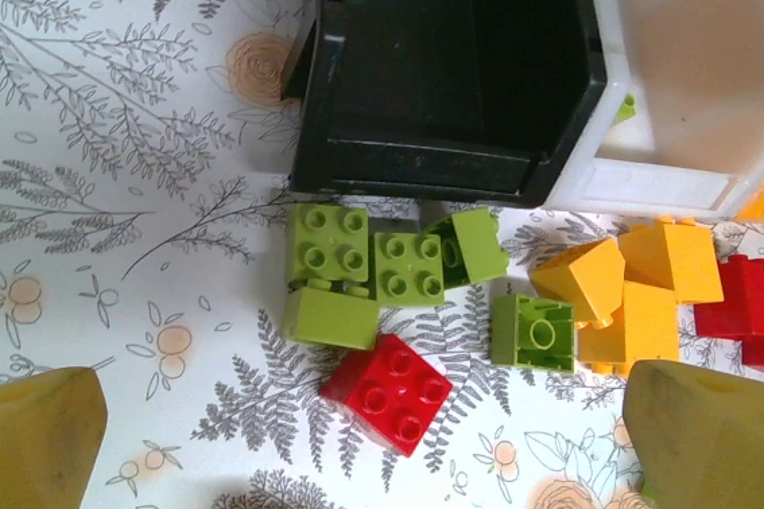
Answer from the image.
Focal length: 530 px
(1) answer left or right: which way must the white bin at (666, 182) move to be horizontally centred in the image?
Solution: left
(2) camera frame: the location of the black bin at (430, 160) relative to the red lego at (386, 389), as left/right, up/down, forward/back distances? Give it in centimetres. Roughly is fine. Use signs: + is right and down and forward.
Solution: (2, -9, 3)
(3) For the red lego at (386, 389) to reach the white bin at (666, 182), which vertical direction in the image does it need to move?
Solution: up
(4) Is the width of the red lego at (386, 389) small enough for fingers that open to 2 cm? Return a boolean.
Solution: False
